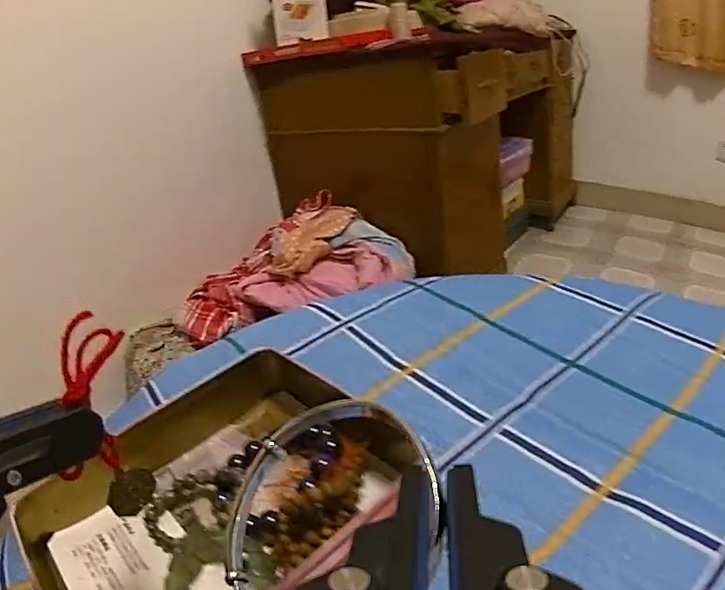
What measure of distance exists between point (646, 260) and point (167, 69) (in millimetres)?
1663

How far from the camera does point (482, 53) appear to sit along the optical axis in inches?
43.64

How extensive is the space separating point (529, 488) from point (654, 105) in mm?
2064

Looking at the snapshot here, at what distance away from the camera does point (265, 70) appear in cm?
133.2

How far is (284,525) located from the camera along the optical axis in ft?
0.74

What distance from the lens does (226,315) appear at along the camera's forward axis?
1.22m

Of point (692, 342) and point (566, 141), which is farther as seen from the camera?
point (566, 141)

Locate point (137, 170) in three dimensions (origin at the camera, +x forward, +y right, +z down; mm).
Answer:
(1155, -558, -314)

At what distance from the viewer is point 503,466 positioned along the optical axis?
0.876 ft

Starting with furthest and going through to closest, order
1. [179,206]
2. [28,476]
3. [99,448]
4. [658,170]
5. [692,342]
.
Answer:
[658,170], [179,206], [692,342], [99,448], [28,476]

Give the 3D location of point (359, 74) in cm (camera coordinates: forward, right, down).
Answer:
(117.5, -2.1, -54.1)

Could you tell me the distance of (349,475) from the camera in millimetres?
246

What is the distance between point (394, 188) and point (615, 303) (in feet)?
3.13

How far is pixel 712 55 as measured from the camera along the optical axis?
4.753ft

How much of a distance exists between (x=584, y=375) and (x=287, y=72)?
4.058ft

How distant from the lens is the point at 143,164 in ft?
3.81

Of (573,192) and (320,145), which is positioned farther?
(573,192)

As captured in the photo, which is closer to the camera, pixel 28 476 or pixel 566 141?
pixel 28 476

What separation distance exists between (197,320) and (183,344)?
0.07 m

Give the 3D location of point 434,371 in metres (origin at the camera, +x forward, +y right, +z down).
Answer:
(0.348, 0.049, 0.052)

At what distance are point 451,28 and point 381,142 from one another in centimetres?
49.4

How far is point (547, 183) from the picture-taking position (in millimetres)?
1868

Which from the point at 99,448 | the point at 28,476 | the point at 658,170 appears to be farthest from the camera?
the point at 658,170
